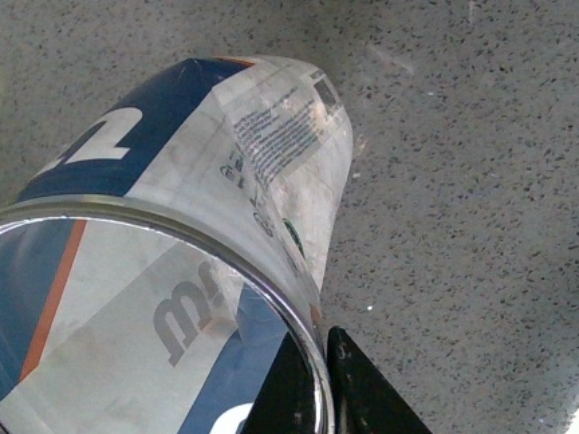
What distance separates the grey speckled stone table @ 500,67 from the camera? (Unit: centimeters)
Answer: 26.0 centimeters.
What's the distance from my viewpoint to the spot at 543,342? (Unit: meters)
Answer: 0.300 meters.
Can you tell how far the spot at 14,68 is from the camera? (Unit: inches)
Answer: 13.1 inches.
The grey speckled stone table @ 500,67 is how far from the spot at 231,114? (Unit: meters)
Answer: 0.178 meters.
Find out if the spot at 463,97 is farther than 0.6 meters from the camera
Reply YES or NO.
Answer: NO.
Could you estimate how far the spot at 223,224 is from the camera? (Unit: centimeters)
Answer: 8.6 centimeters.
